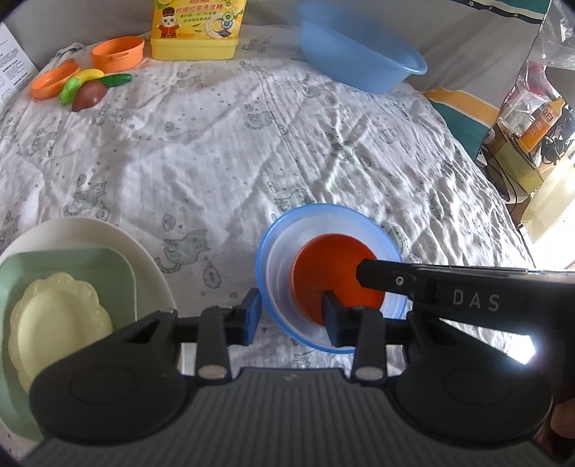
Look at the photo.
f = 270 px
Is the orange bowl at pixel [334, 272] nearer to the camera than the rumpled white cloth at pixel [223, 151], or the other way round?
the orange bowl
From the viewpoint of this shot, is point [142, 63] under 170 mm away? Answer yes or no.
no
I want to know how far point [248, 40] is from the camera. (Unit: mm)
about 402 mm
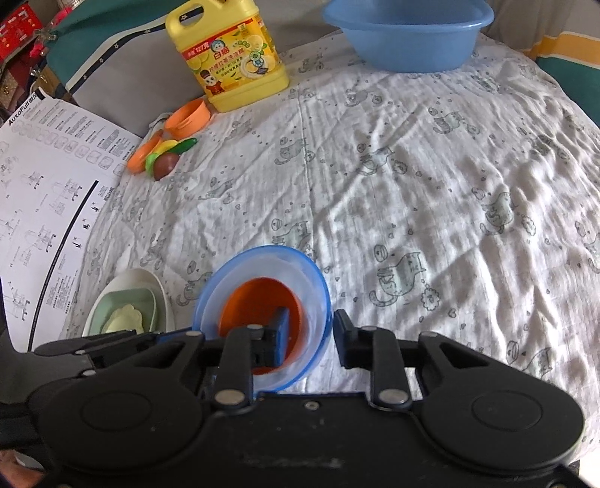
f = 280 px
Is point [92, 176] nearer to the camera than the big blue basin at pixel [408, 33], or the other way round?
the big blue basin at pixel [408, 33]
From the viewpoint of this shot, is the yellow detergent jug at pixel [228, 56] under 800 mm away? Answer yes or no.
yes
I want to know how far point [109, 309] is from the camera. (Unit: mm)
about 284 mm
